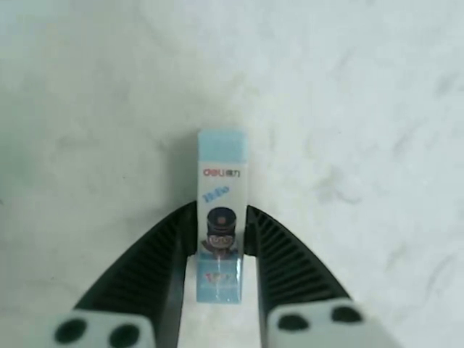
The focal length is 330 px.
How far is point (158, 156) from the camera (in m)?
0.147
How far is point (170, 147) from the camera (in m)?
0.147
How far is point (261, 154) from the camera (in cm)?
15.0
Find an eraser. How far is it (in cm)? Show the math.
Pixel: (222, 148)
Edge pixels: (221, 302), (223, 130)
Size in the image = √((223 − 221)² + (302 − 130)²) = 172 px
Physical size ≈ 7.0 cm
Depth = focal length × physical size / size in the image = 330 × 7.0 / 172 = 13.4 cm
